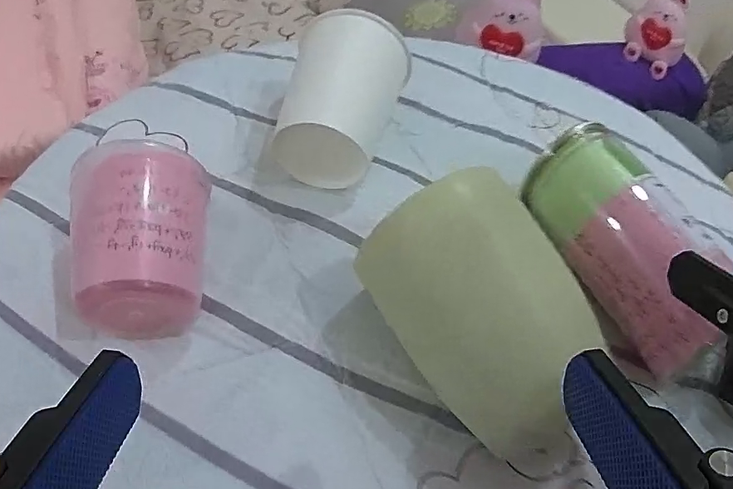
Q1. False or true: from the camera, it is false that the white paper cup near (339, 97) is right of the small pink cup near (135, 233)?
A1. False

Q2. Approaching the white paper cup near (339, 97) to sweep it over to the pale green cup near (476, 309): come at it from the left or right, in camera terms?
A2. Left

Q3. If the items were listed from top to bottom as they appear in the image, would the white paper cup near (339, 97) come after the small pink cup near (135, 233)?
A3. No

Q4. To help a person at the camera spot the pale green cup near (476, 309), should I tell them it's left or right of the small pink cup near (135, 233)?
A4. Right

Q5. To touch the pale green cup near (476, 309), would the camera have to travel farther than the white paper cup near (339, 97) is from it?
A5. No

